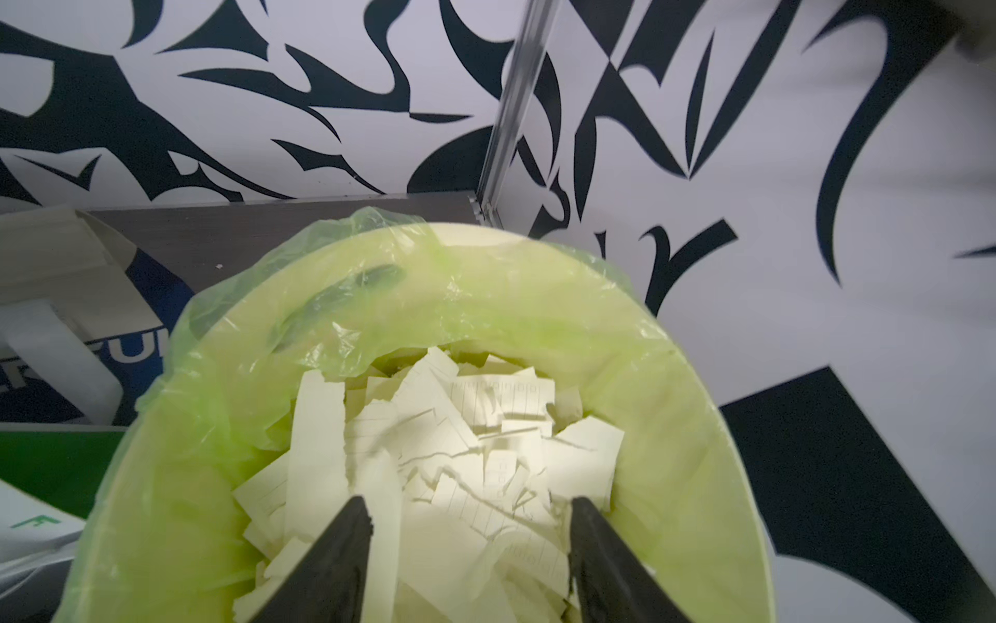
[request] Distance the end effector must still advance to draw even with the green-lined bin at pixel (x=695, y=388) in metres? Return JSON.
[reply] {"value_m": 0.084}
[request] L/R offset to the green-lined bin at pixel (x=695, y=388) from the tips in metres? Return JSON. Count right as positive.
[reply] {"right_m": 0.111}
